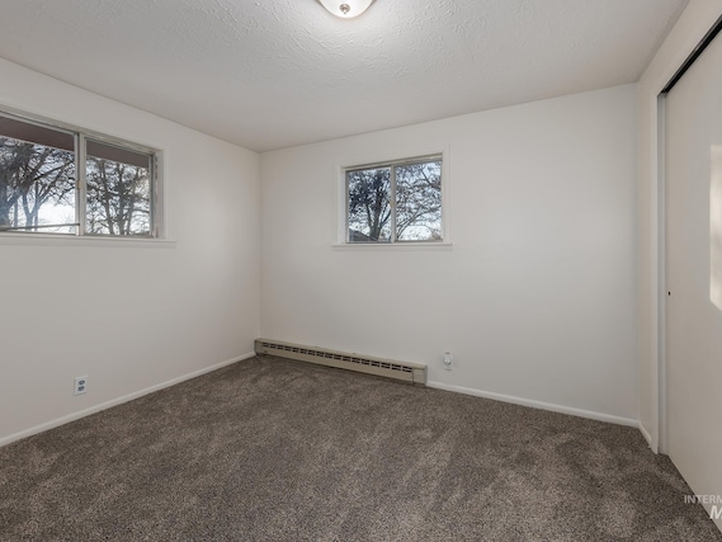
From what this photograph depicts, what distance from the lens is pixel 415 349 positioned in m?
3.17

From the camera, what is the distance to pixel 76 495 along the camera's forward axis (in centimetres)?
172

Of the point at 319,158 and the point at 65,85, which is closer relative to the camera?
the point at 65,85

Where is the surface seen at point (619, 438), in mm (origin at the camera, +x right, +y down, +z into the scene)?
(1685, 1087, 2134)

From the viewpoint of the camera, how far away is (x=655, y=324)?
1974 millimetres

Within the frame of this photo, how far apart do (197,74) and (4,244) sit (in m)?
1.63

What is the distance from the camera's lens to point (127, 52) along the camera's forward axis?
2082 mm

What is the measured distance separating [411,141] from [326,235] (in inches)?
50.4

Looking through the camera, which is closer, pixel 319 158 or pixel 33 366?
pixel 33 366

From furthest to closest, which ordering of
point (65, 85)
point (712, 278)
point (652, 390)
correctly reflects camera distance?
point (65, 85)
point (652, 390)
point (712, 278)

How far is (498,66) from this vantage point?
214cm

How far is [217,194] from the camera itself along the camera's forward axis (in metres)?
3.61

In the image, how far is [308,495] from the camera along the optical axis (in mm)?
1695

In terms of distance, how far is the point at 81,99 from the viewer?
8.35 ft

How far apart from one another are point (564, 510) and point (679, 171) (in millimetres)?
1840

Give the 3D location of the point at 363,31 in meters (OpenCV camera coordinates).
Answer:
(0.02, -1.30, 1.83)

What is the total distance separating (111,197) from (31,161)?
1.69 ft

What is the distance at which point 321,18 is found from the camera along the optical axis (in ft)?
5.73

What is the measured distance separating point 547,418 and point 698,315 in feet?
4.14

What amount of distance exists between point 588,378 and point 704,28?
7.01 feet

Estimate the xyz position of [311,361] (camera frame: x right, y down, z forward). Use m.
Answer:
(-0.53, 0.98, 3.69)

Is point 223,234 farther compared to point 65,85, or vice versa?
point 223,234

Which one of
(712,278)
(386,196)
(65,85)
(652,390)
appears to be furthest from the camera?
(386,196)
